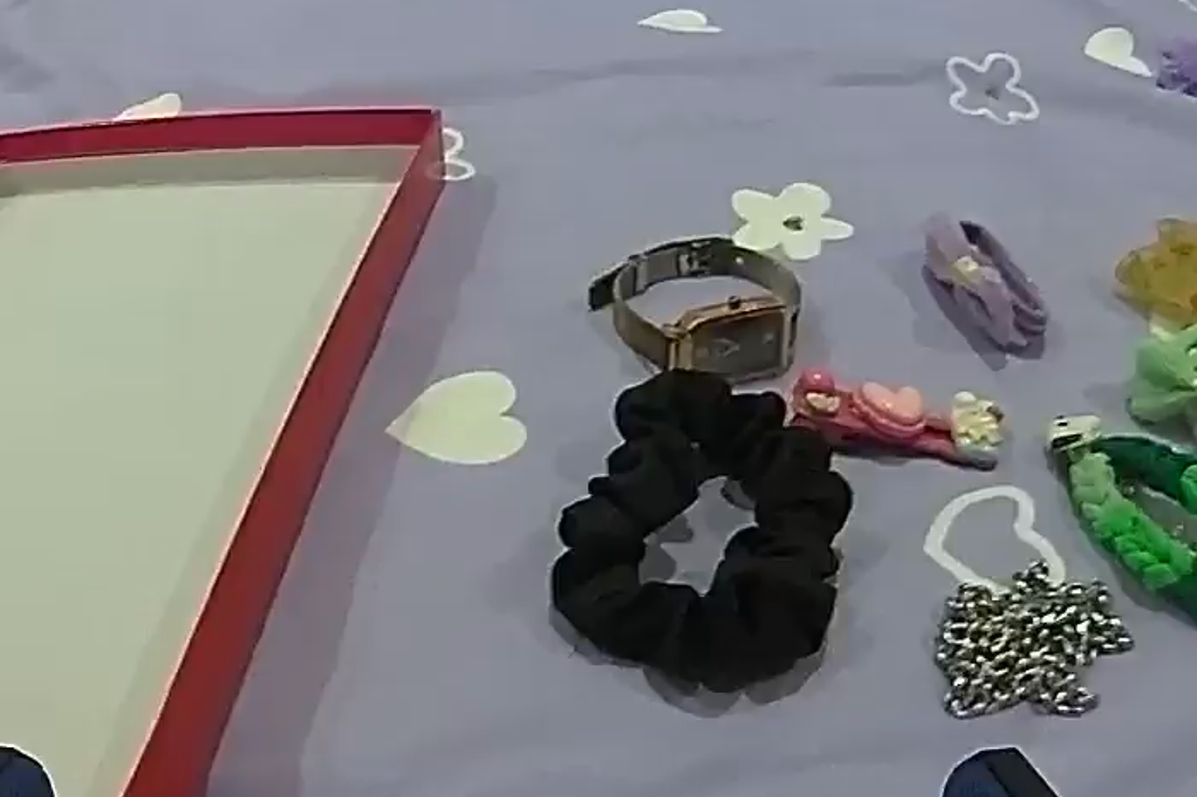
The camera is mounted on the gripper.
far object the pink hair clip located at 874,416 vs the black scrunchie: the pink hair clip
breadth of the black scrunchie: 5.6 cm
